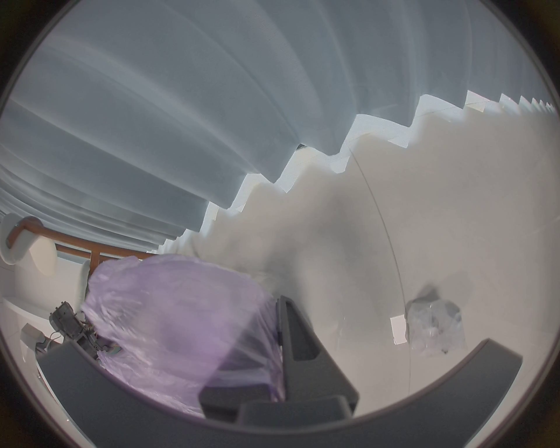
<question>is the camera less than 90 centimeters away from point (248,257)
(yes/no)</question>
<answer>yes</answer>
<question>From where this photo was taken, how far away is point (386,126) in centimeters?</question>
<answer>27.2</answer>
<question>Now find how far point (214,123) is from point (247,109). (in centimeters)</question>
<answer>7.2</answer>
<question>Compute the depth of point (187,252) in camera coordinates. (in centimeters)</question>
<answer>63.2</answer>
